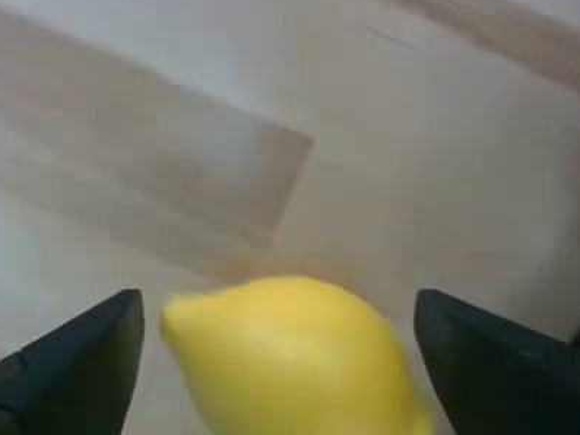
Please estimate how far the spot at pixel [497, 405] lies from the spot at pixel [227, 434].
A) 6.0 centimetres
B) 1.2 centimetres
C) 2.0 centimetres
D) 3.5 centimetres
A
How far back from the lens is the spot at pixel [497, 405]?
A) 8.5 centimetres
B) 27.6 centimetres
C) 15.3 centimetres
D) 4.7 centimetres
A
Distance from camera to the spot at pixel [104, 256]: does it exceed 17 centimetres?
A) No
B) Yes
A
Let me know the depth of the spot at pixel [227, 434].
A) 5.9 centimetres
B) 11.0 centimetres
B
Give an estimate of the distance between the spot at pixel [126, 79] and the spot at pixel [260, 196].
A) 1.0 centimetres
B) 4.3 centimetres
C) 2.0 centimetres
D) 0.5 centimetres
B
camera to the spot at pixel [260, 196] distance pls
A) 45.5 centimetres
B) 11.9 centimetres
C) 23.3 centimetres
D) 89.1 centimetres
B
